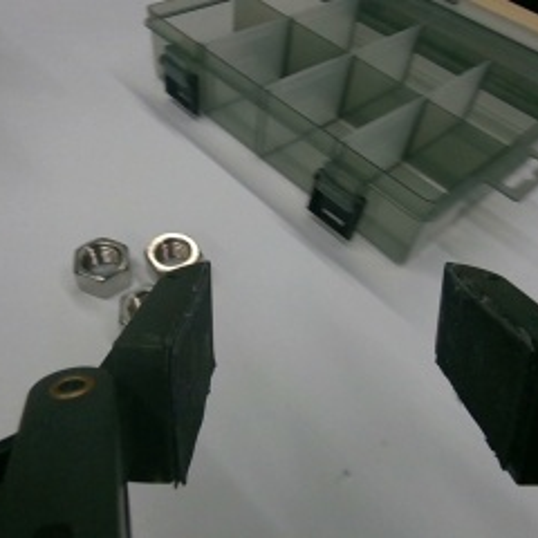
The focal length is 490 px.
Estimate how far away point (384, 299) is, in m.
0.212
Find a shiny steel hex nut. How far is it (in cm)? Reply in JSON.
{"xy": [173, 252], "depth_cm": 20.6}
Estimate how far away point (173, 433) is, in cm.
7.2
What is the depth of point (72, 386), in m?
0.068
